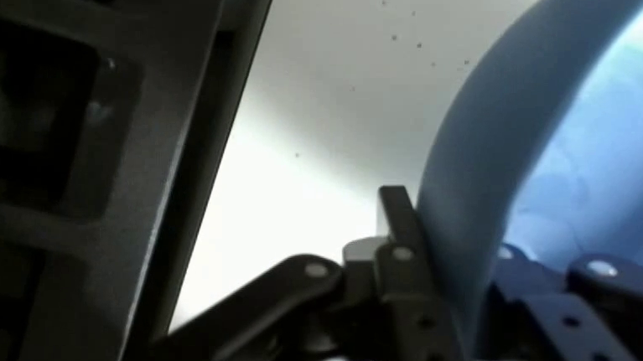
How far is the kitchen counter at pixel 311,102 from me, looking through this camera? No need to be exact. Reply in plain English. Around 201 mm.
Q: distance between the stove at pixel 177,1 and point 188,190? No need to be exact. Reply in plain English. 67 mm
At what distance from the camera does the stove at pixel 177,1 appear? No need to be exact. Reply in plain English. It's 146 mm away.
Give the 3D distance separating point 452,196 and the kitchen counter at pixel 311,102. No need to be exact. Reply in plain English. 81 mm or so.
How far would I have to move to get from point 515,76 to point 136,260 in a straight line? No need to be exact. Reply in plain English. approx 103 mm
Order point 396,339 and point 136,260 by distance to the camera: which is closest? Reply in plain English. Closer: point 396,339
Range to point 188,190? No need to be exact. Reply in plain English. The depth is 195 mm.
